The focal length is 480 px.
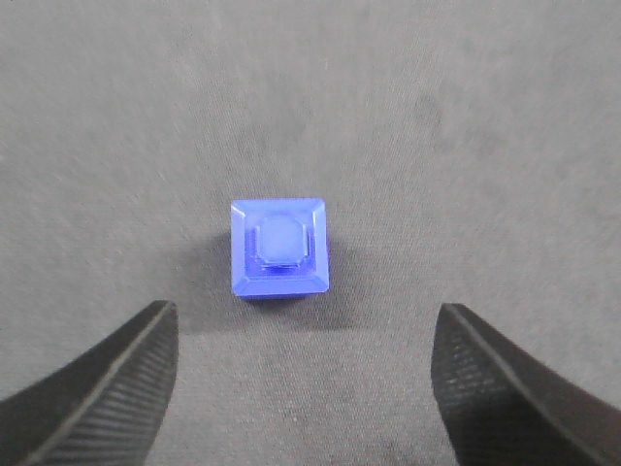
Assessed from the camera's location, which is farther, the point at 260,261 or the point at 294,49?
the point at 294,49

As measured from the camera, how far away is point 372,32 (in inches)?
13.34

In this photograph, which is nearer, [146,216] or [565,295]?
[146,216]

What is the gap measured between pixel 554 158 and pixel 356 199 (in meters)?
0.144

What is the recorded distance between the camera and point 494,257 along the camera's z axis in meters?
0.317

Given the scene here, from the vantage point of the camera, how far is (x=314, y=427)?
28.2 centimetres

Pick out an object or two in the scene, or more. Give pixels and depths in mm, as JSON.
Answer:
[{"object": "blue knobbed block", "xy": [280, 249], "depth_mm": 211}]

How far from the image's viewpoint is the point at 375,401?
0.289 metres

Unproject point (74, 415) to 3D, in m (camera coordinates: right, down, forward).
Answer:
(-0.035, 0.029, 0.072)

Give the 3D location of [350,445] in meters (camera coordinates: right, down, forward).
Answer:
(0.023, 0.134, 0.283)

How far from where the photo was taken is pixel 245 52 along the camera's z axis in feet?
1.060

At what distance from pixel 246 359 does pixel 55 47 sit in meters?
0.230

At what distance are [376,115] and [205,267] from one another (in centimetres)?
15.2

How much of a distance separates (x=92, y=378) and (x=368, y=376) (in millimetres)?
232

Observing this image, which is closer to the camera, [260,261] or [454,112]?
[260,261]

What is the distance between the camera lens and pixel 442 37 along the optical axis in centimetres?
34.5

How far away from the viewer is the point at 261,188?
30.5cm

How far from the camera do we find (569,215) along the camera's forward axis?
0.329 metres
